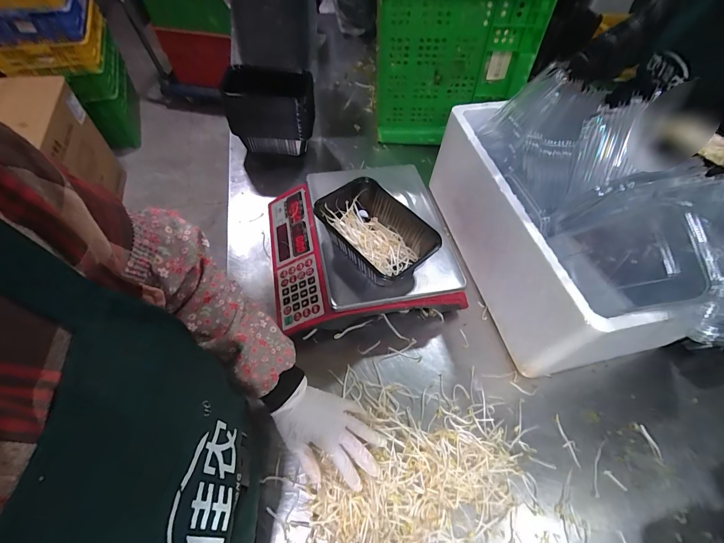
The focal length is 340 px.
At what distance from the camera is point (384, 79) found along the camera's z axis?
2.527 feet

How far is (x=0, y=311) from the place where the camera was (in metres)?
0.188

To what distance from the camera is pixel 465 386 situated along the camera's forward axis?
0.562m

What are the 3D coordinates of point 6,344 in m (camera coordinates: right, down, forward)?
(-0.195, 0.040, 0.189)

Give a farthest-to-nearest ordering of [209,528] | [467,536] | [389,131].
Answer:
[389,131], [467,536], [209,528]

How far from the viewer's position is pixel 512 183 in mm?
545

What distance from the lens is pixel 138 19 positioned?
5.788ft

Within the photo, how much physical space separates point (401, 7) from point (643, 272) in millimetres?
607

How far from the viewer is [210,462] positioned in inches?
11.56

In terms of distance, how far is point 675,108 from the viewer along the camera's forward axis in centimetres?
90.6

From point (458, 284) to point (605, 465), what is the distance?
34.3 centimetres

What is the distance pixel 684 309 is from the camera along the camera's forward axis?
0.432m

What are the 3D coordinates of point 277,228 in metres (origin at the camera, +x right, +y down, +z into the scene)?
(-0.162, -0.083, 0.661)

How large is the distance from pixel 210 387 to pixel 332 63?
1.112m

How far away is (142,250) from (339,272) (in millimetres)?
282

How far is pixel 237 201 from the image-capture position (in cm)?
76.4

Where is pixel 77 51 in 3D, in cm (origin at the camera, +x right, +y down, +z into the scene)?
(-121.5, -93.9, 146.8)

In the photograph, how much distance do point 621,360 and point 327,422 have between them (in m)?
0.533

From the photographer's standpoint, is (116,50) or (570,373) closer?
(570,373)

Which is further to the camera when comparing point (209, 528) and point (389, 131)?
point (389, 131)

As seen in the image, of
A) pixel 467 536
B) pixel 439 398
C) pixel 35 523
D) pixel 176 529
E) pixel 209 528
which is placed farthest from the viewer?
pixel 439 398

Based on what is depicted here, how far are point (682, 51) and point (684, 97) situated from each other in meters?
0.195
